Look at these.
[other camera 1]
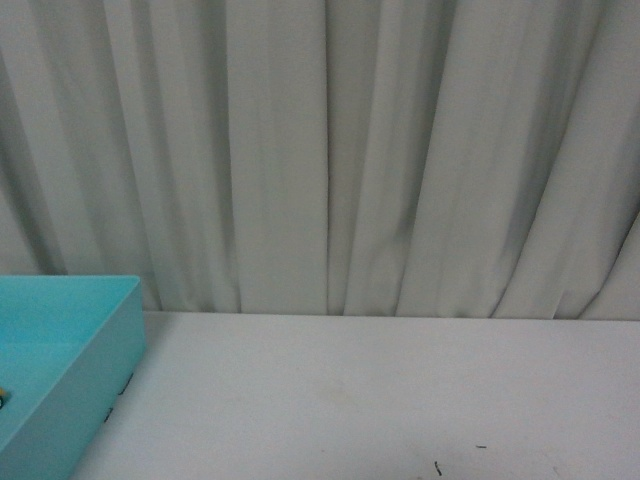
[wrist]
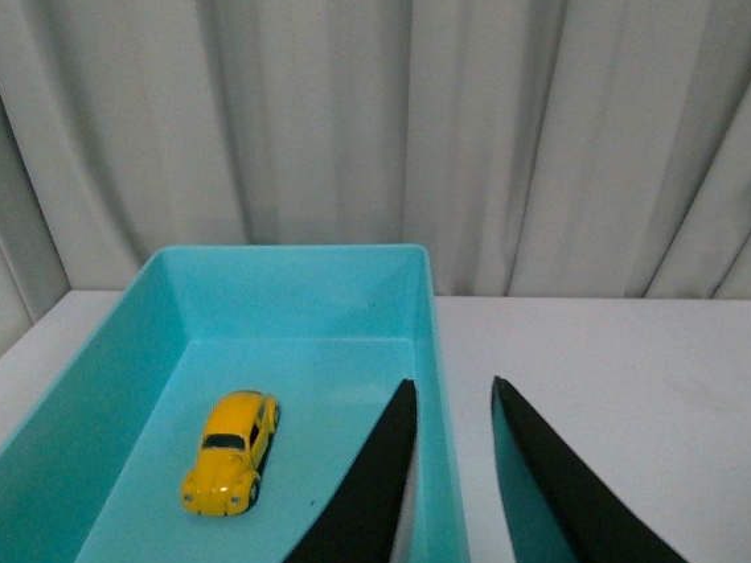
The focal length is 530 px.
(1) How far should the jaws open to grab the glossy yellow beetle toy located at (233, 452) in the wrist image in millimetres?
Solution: It's about 43 millimeters across.
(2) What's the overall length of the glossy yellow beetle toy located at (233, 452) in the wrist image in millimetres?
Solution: Looks like 89 millimeters.
